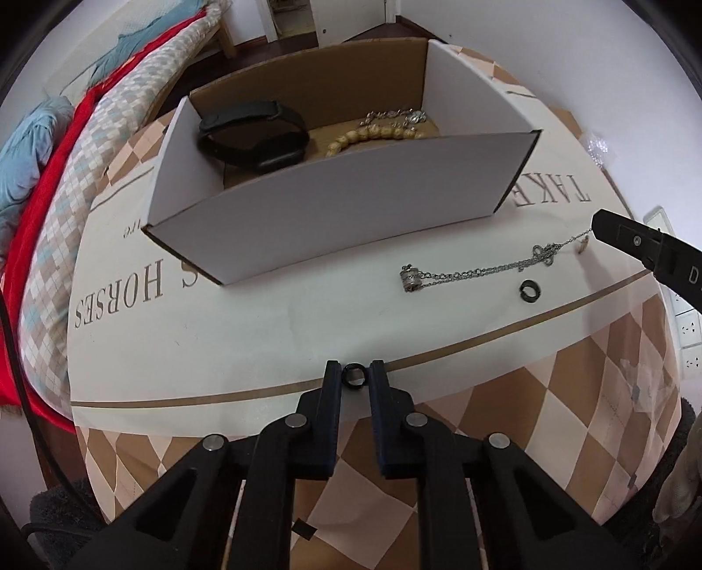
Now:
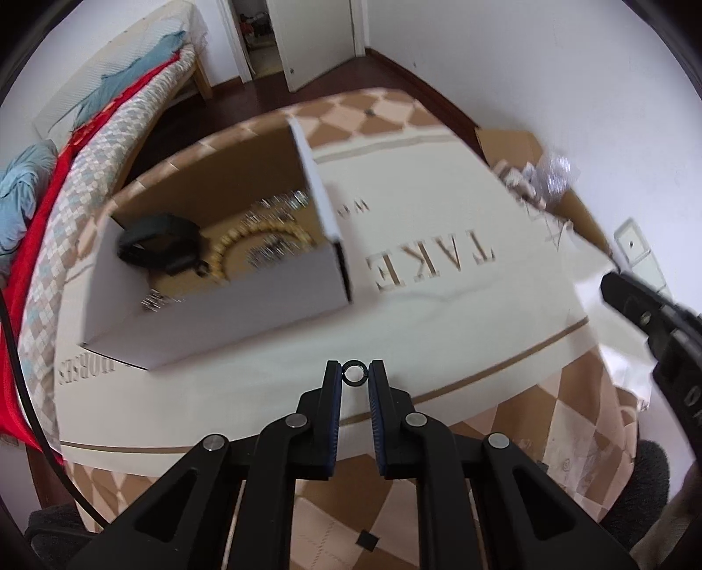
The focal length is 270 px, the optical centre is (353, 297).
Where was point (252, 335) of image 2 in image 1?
[397, 233]
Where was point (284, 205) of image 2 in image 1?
[402, 118]
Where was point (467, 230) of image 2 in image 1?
[568, 175]
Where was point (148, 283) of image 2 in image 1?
[223, 185]
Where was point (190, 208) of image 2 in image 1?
[296, 102]
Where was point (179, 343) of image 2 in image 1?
[309, 231]
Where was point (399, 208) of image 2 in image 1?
hidden
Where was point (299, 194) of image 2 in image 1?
[417, 112]
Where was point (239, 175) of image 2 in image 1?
[363, 77]
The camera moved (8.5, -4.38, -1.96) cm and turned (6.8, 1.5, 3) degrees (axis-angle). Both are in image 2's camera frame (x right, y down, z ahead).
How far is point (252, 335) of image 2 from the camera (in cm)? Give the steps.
Match in image 1: (397, 233)
Lens distortion: small
Without the rotation = (397, 233) rotated by (-6.8, -1.5, -3) degrees = (386, 264)
Shift in x = 386 - 252 = 134 px
Pixels from centre = 386 - 353 = 33 px
Depth = (focal length × move right - pixels from centre × move ahead) / shift = (270 × 8.5 - 33 × (-1.96)) / 134 = (2295 - (-64.68)) / 134 = 2359.68 / 134 = 17.6 cm
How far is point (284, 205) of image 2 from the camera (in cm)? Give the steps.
Match in image 1: (402, 118)
Lens distortion: too large to triangulate
Depth by eye ≈ 21.4 cm
